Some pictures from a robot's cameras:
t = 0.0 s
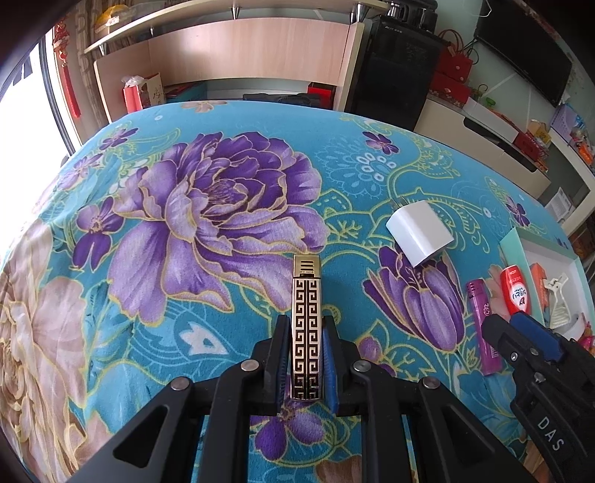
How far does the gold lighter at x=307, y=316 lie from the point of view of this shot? About 0.11 m
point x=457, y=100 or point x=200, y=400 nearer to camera Point x=200, y=400
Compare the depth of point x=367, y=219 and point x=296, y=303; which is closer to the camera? Point x=296, y=303
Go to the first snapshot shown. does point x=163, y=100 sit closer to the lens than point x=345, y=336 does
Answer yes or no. No
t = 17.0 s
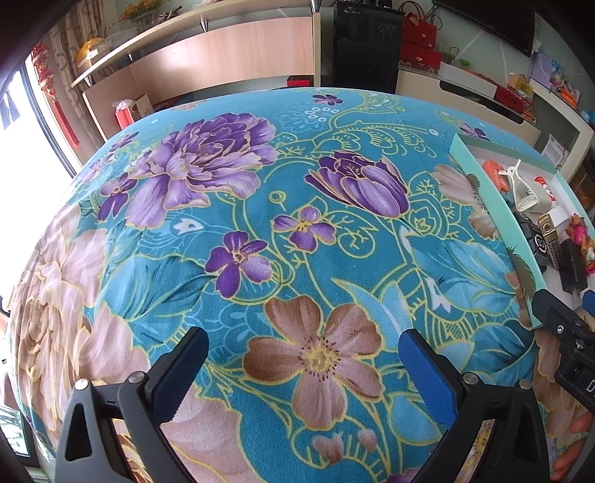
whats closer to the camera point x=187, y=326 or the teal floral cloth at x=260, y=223 Point x=187, y=326
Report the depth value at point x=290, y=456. About 0.09 m
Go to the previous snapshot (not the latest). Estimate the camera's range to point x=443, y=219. About 0.19 m
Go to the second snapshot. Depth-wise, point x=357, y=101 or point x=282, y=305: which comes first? Point x=282, y=305
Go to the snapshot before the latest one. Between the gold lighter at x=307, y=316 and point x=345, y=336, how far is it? About 0.03 m
